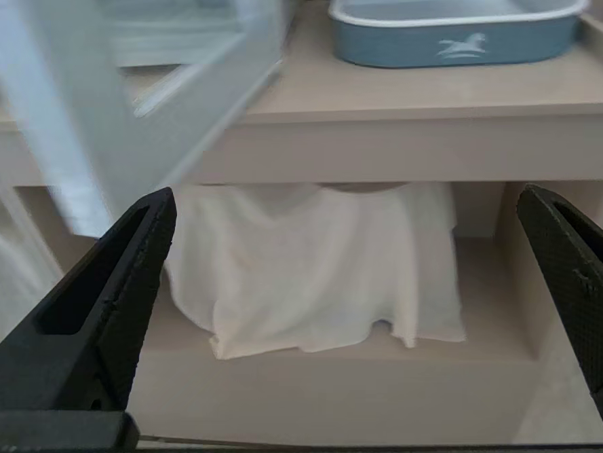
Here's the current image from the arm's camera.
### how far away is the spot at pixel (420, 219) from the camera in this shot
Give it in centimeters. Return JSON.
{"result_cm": 73.0}

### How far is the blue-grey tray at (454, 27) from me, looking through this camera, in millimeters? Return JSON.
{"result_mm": 546}

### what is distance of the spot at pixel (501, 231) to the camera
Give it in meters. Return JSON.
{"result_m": 0.964}

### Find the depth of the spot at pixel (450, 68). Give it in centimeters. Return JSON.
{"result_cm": 57.2}

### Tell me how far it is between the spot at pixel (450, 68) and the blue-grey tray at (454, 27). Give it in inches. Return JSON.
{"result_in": 2.0}

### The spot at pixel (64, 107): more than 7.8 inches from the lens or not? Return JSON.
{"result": true}

